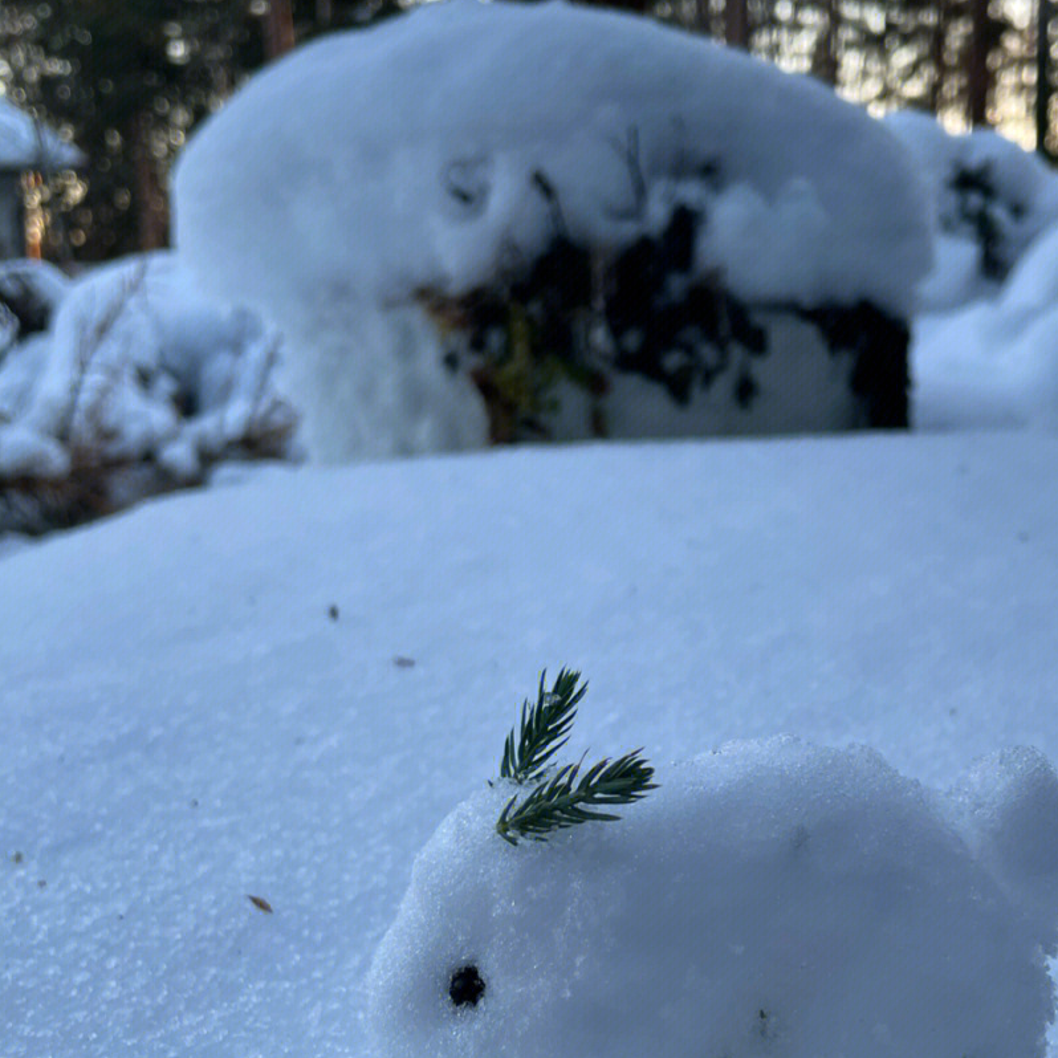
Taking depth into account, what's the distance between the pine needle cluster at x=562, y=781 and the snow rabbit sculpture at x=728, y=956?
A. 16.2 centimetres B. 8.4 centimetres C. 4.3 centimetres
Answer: C
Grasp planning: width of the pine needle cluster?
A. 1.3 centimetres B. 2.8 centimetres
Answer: B
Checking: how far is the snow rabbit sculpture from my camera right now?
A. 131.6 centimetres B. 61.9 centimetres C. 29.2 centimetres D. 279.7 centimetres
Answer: C
